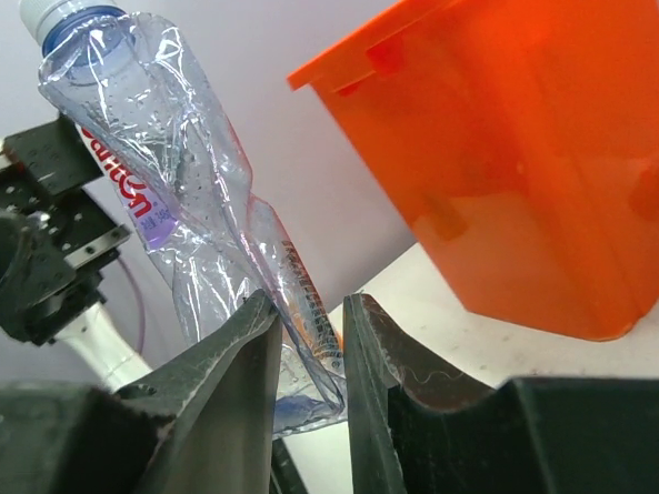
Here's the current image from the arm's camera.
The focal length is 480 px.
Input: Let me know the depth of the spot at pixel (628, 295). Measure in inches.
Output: 18.4 inches
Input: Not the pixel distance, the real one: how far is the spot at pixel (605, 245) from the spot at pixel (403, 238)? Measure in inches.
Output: 20.5 inches
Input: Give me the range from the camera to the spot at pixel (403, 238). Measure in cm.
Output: 95.2 centimetres
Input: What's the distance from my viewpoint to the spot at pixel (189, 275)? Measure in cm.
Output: 16.1 centimetres
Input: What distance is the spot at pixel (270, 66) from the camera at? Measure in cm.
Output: 80.9 centimetres
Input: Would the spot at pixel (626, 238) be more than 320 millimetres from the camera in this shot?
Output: yes
